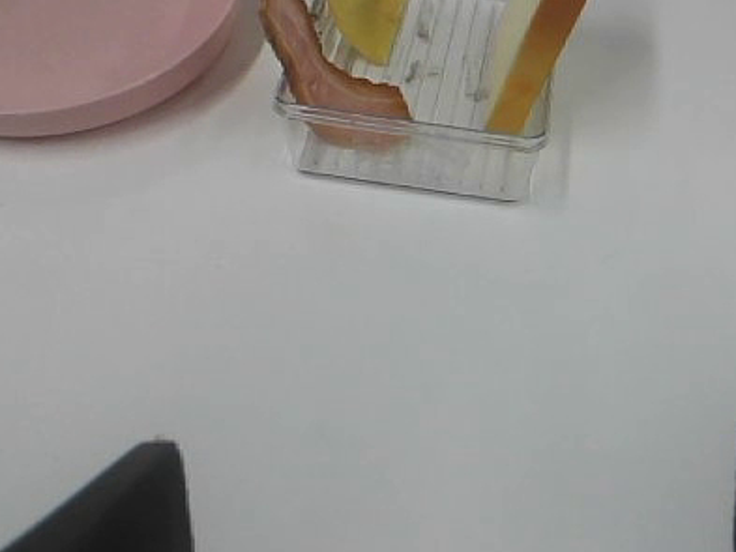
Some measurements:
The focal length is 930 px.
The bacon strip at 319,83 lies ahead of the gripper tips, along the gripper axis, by 36.1 cm.
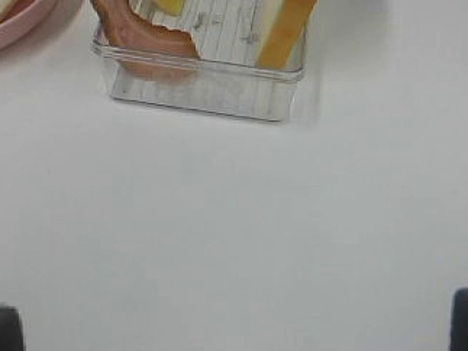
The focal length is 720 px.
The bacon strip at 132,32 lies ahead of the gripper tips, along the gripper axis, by 36.2 cm.
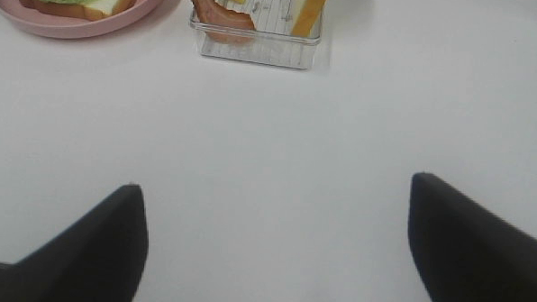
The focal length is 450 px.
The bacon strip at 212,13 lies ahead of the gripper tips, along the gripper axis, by 36.0 cm.
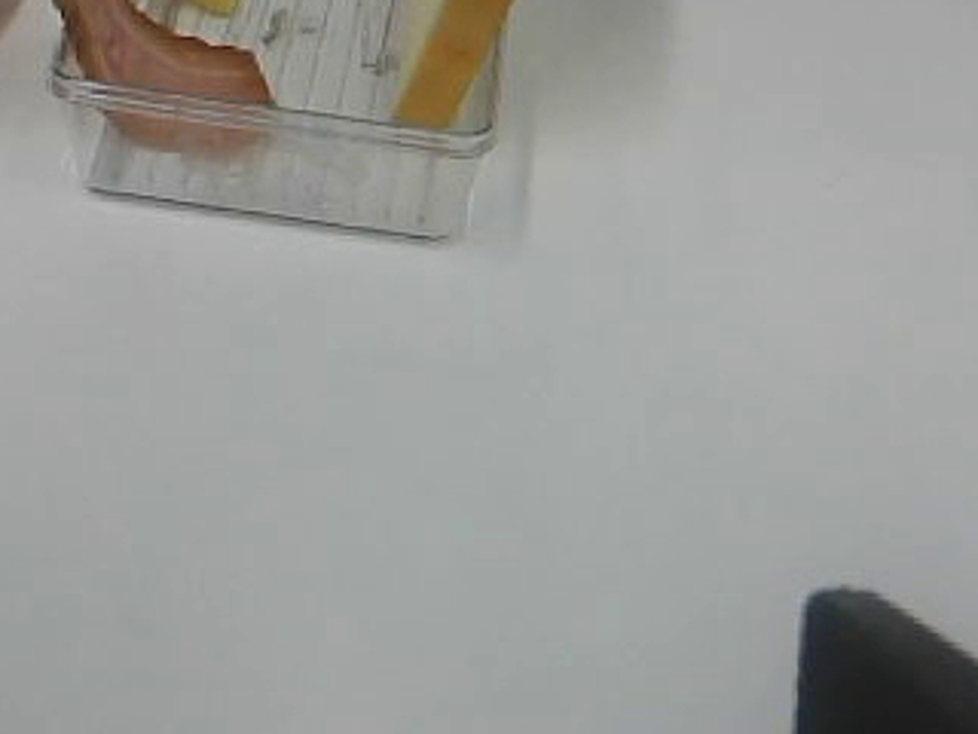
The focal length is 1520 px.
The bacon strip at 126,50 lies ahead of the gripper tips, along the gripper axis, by 36.0 cm.
